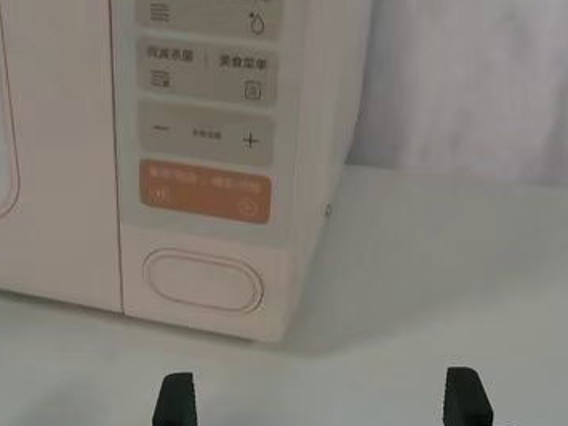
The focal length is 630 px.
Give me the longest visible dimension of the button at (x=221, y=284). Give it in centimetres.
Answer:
5.6 cm
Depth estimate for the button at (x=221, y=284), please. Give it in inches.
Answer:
11.4 in
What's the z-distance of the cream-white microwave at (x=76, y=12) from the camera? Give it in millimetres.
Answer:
251 mm
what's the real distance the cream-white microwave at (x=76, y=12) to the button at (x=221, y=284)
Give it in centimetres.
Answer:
13.3 cm
